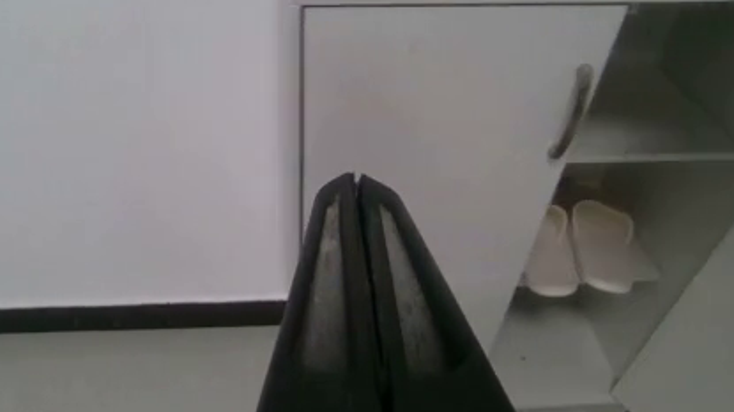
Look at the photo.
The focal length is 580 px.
nearer to lens (the spot at (365, 151) / the spot at (695, 319)): the spot at (365, 151)
real distance the spot at (695, 319) to the cabinet located at (455, 160): 44.5 centimetres
distance from camera to the cabinet located at (455, 160): 52.6 centimetres
the spot at (55, 27) z distance from camera: 67.5 centimetres
depth order the spot at (252, 310) vs the spot at (678, 112) - farther: the spot at (252, 310)
depth to the spot at (213, 328): 110.4 centimetres
the spot at (78, 396) depth (from camera): 97.6 centimetres
